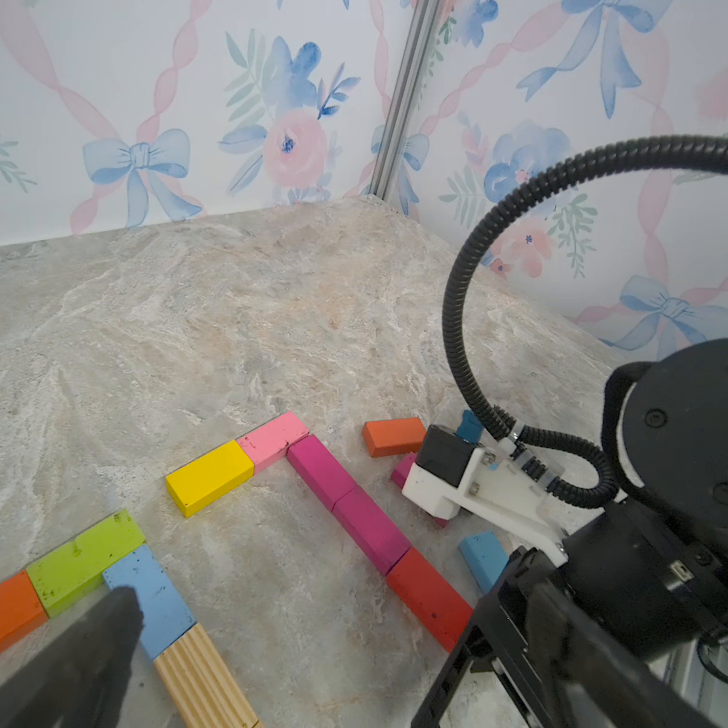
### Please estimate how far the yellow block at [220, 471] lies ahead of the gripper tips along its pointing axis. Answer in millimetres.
180 mm.

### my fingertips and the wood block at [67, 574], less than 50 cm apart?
Yes.

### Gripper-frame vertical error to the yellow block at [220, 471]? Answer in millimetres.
115 mm down.

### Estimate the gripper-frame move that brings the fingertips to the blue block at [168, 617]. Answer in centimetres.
9.7 cm left, 13.8 cm down, 8.8 cm forward.

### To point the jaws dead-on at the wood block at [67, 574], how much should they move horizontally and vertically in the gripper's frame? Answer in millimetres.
158 mm left, 121 mm down.

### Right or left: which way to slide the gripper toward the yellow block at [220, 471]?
Left.

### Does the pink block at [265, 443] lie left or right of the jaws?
Left.

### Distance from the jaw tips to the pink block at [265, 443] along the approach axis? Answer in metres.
0.212 m.

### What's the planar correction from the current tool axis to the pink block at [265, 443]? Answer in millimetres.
58 mm left, 115 mm down.

